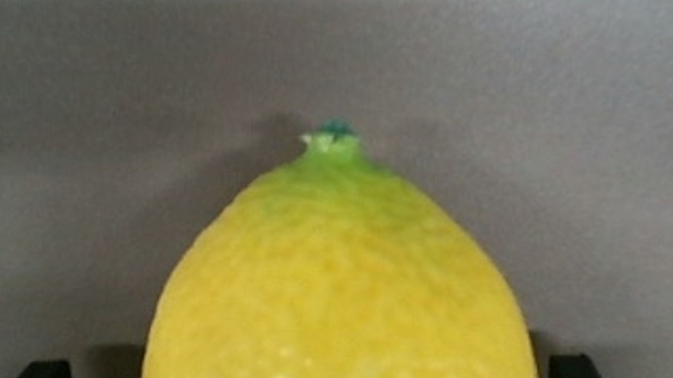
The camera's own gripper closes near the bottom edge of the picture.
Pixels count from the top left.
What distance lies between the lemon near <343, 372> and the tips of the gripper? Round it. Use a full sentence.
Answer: The Euclidean distance from the gripper fingertips to the lemon near <343, 372> is 7 centimeters.
